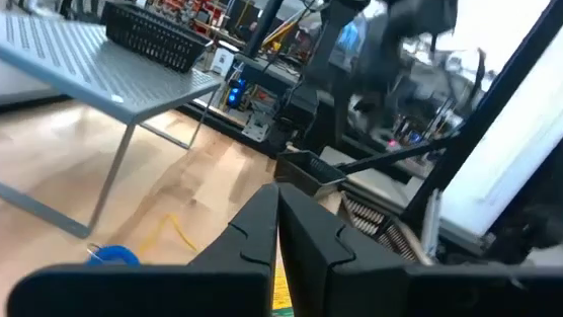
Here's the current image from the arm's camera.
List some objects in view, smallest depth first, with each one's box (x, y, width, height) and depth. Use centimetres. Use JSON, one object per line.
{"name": "blue tape roll", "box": [86, 245, 54, 20], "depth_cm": 29.7}
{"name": "black plastic basket", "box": [102, 3, 110, 70], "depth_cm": 47.0}
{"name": "black plastic basket", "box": [342, 192, 90, 72], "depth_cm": 59.4}
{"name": "black plastic basket", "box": [274, 151, 71, 46], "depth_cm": 76.5}

